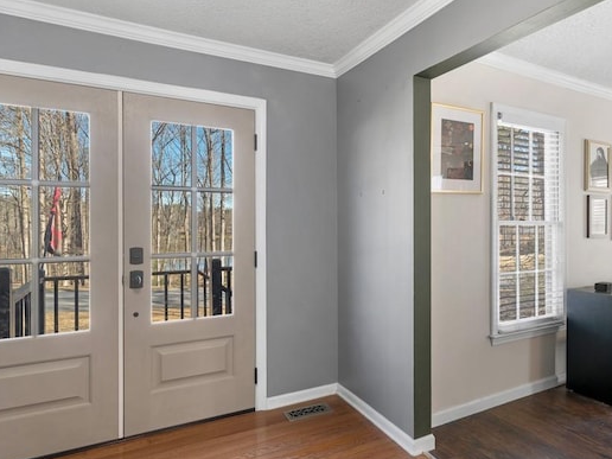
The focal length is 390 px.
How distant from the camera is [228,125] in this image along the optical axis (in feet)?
8.71

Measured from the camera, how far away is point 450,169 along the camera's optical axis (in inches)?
103

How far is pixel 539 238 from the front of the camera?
3060mm

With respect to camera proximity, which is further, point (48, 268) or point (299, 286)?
point (299, 286)

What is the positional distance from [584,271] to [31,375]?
412 cm

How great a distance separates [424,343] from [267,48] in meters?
2.15

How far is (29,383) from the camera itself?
2.16 m

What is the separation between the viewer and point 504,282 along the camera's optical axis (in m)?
2.87

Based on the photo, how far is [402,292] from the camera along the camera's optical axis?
2.33 meters

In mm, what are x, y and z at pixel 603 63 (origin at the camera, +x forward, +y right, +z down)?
(2911, 2232, -1245)

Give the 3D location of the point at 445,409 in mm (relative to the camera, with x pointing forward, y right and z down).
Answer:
(2616, 949, 1227)

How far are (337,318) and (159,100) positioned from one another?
6.54 ft

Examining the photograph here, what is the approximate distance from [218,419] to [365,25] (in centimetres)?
271

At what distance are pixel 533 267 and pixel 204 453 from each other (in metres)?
2.69

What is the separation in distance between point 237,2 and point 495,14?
1290mm

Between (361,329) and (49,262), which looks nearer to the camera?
(49,262)

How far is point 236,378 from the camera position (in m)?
2.69

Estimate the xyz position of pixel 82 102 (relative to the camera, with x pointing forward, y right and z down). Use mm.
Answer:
(2278, -1298, -736)

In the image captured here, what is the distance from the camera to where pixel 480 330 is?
277 centimetres

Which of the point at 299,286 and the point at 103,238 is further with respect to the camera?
the point at 299,286

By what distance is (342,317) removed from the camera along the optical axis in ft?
9.77
